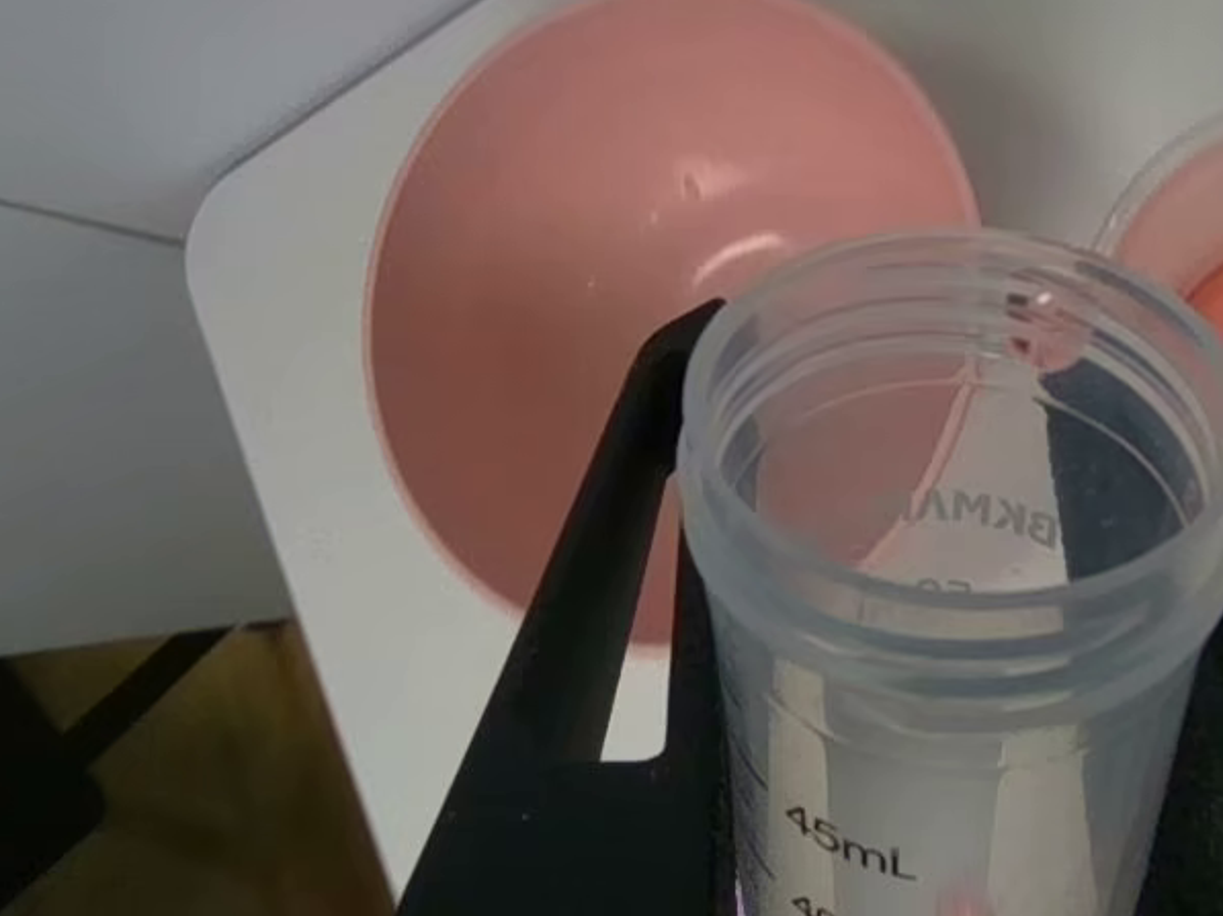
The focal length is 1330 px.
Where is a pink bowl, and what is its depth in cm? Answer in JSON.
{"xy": [687, 134], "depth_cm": 33.7}
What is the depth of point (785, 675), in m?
0.08
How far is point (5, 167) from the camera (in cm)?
37.0
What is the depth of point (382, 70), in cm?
40.9
